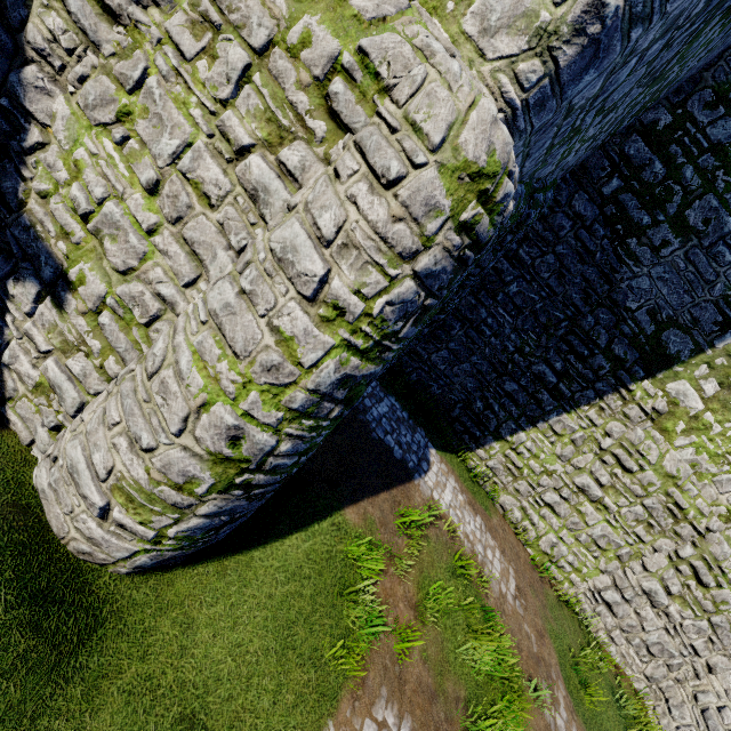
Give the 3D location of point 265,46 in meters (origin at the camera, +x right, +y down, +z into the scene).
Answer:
(-0.83, -2.65, 3.04)

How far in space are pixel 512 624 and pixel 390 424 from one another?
524 cm

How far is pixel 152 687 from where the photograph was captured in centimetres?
375

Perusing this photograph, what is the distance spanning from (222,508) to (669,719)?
16.2 meters

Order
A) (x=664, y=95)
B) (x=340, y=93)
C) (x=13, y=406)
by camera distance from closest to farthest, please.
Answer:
(x=340, y=93), (x=13, y=406), (x=664, y=95)

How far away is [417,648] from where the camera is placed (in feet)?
20.4

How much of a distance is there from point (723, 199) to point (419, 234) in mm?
10700

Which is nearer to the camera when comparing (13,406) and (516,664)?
(13,406)

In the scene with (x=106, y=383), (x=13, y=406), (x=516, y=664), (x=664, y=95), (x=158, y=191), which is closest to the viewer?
(x=158, y=191)

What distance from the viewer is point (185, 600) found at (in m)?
4.45

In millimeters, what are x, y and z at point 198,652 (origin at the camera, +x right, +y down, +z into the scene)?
(-1901, 3263, 4152)

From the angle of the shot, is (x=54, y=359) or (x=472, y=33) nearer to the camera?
(x=472, y=33)

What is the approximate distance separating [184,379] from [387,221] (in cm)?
217

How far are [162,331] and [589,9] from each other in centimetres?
451

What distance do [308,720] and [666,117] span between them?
45.2 feet

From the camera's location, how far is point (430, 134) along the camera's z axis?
2.67m

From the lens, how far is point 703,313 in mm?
9594

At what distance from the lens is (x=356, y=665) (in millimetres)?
4941

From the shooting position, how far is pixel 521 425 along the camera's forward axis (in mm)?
11047

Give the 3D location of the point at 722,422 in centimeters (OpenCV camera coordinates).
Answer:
(981, 155, 1005)

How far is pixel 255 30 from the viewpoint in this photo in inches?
119

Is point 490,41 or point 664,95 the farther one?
point 664,95

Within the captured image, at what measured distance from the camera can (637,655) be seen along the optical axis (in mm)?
11617
